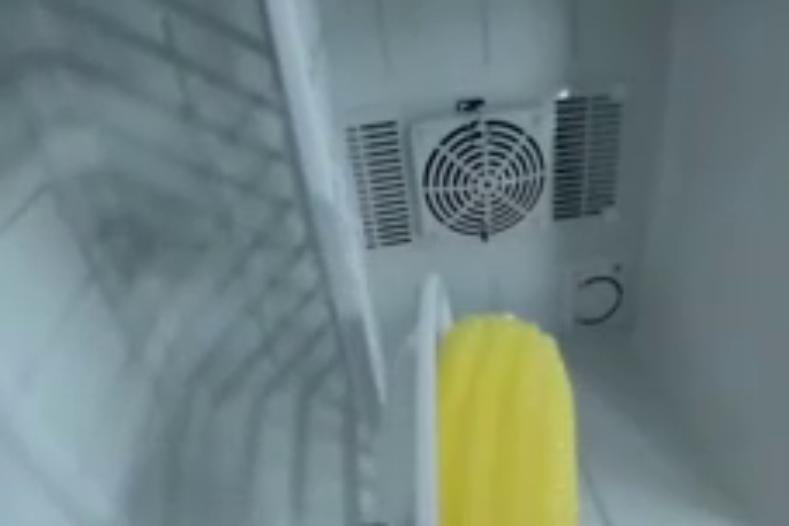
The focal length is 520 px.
Query: the round fan vent at (482,181) how wide
Options: 184 mm | 122 mm | 53 mm | 81 mm
Result: 81 mm
Query: How far does the round fan vent at (482,181) lie from the point of view of this shot?
Options: 333 mm | 179 mm | 96 mm
Result: 333 mm
